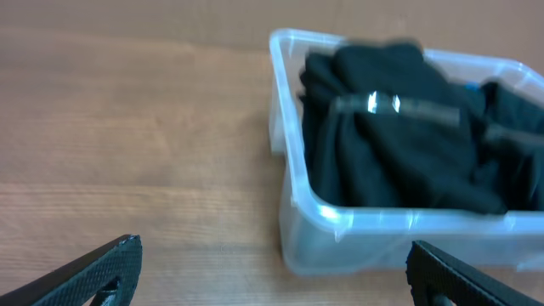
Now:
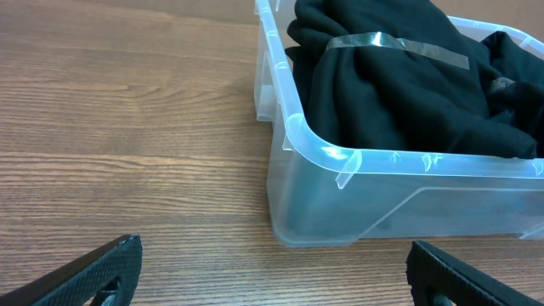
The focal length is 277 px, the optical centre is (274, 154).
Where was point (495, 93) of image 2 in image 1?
[484, 144]
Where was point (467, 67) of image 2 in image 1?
[456, 124]
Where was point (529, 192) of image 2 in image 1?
[509, 237]
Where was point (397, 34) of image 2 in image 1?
[392, 91]
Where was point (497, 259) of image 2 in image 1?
hidden
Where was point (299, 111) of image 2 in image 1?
[304, 173]
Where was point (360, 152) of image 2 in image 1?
[352, 211]
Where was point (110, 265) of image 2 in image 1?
on the gripper
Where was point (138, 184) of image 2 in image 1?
[168, 214]
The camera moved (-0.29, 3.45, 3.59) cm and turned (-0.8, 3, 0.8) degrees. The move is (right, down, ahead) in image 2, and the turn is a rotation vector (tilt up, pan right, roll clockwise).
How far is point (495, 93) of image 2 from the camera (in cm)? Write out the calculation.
Match in image 1: (484, 144)
Lens distortion: small
Corrected for the turn = (484, 144) rotated by (0.8, -3, -0.8) degrees = (462, 138)
Disparity in y = 138 - 93 = 45 px
Pixels from centre = 138 - 154 = -16 px
Depth = (focal length · move down - pixels from centre · move ahead) / disparity = (277 · 3.45 - (-16) · 3.59) / 45 = (955.65 - (-57.44)) / 45 = 1013.09 / 45 = 22.5 cm
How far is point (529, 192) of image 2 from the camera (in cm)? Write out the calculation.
Match in image 1: (509, 237)
Lens distortion: small
Corrected for the turn = (509, 237) rotated by (0.8, -3, -0.8) degrees = (485, 226)
Disparity in x = 485 - 529 = -44 px
Pixels from centre = 485 - 274 = 211 px
Depth = (focal length · move right - pixels from centre · move ahead) / disparity = (277 · (-0.29) - 211 · 3.59) / (-44) = (-80.33 - 757.49) / (-44) = -837.82 / (-44) = 19.0 cm
